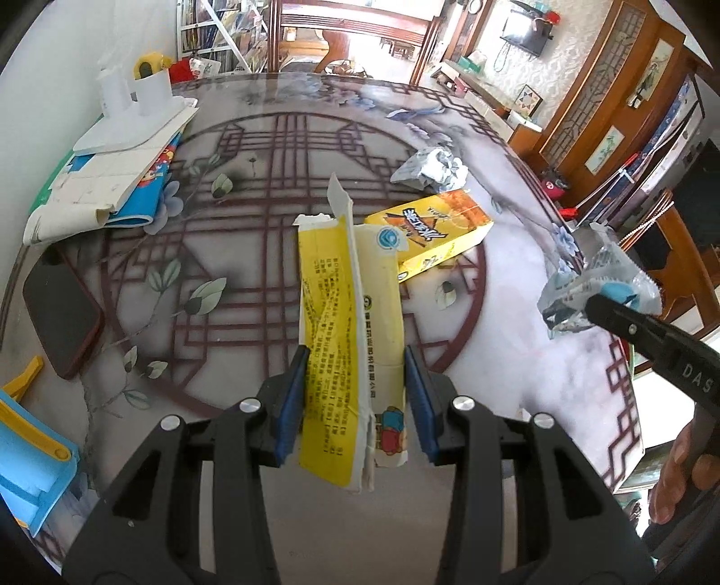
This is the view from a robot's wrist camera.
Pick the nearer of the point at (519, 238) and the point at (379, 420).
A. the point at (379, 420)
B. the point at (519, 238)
A
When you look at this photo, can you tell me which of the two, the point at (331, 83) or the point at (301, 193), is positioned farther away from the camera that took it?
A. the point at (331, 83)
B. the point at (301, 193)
A
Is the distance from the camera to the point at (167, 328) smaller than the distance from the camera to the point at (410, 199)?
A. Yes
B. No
A
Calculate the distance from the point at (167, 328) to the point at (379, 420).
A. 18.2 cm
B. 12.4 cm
A
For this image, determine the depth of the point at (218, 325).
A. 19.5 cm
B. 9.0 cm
A
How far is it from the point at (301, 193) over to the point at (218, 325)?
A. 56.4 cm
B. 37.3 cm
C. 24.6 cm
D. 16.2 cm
D
